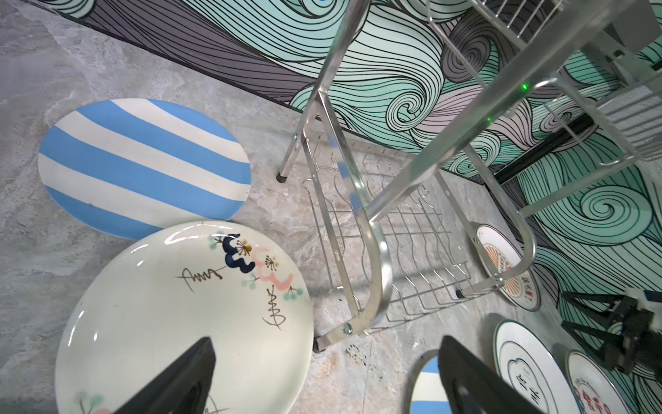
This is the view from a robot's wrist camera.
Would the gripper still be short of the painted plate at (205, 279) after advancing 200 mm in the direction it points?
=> no
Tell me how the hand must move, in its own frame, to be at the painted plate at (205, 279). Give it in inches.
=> left by 4.8 in, then down by 3.0 in, then forward by 4.9 in
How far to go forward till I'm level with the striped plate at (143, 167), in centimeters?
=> approximately 20.5 cm
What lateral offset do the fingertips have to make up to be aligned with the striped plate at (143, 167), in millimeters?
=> left by 209 mm
